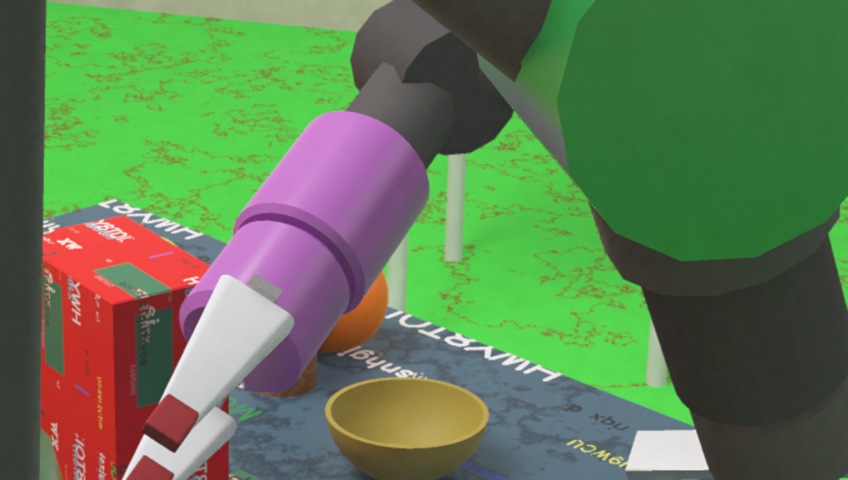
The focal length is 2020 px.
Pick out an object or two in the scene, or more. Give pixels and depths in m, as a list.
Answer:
- bowl [406, 424]: 1.177 m

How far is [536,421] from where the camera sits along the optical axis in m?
1.214

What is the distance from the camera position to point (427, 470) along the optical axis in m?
1.108

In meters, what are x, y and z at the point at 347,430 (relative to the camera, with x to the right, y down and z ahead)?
(-0.044, 0.109, 1.157)

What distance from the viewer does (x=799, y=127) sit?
0.580m

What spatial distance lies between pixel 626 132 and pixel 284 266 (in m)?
0.287

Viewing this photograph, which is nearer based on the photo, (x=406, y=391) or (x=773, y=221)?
(x=773, y=221)

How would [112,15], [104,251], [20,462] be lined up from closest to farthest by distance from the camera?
[20,462] → [104,251] → [112,15]

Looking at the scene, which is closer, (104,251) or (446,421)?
(104,251)

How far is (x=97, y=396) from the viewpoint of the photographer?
95.1cm

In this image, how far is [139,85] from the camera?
4128 mm

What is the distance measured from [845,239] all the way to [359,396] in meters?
2.377

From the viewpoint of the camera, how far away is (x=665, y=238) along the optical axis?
584 millimetres

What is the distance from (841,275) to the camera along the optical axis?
326.6 centimetres

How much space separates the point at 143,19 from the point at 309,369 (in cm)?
348.1

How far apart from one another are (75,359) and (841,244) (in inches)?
101.89

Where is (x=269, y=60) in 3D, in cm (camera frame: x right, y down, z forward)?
(-33.1, -38.5, 433.6)

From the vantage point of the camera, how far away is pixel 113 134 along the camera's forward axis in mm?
3821
